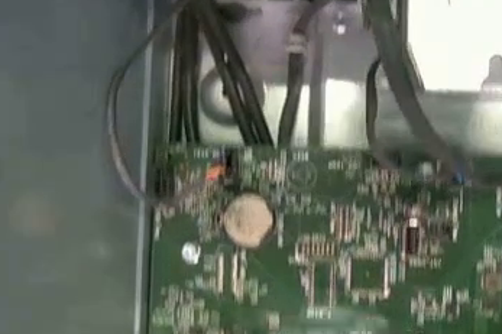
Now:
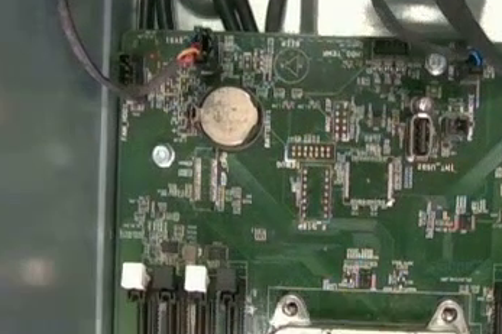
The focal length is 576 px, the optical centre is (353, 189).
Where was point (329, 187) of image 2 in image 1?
[333, 279]
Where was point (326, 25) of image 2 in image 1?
[330, 134]
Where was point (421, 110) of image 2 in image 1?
[413, 216]
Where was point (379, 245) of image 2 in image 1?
[377, 329]
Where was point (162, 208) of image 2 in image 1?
[190, 297]
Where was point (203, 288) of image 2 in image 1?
out of view
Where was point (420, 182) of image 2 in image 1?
[412, 275]
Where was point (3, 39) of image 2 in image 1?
[71, 183]
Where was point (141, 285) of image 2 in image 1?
out of view
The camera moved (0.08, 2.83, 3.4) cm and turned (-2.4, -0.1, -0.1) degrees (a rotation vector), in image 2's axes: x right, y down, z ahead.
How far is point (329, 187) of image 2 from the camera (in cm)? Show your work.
Match in image 1: (333, 279)
Lens distortion: small
Corrected for the turn = (333, 279) rotated by (2.4, 0.1, 0.1) degrees = (334, 254)
Parallax in y = 254 - 187 = 67 px
Pixels from centre = 254 - 189 = 65 px
Depth = (focal length * move down - pixels from centre * move ahead) / parallax = (576 * 2.83 - 65 * 3.4) / 67 = (1630.08 - 221) / 67 = 1409.08 / 67 = 21.0 cm
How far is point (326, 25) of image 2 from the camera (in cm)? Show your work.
Match in image 1: (330, 134)
Lens distortion: small
Corrected for the turn = (330, 134) rotated by (2.4, 0.1, 0.1) degrees = (331, 110)
Parallax in y = 110 - 25 = 85 px
Pixels from centre = 110 - 189 = -79 px
Depth = (focal length * move down - pixels from centre * move ahead) / parallax = (576 * 2.83 - (-79) * 3.4) / 85 = (1630.08 - (-268.6)) / 85 = 1898.68 / 85 = 22.3 cm
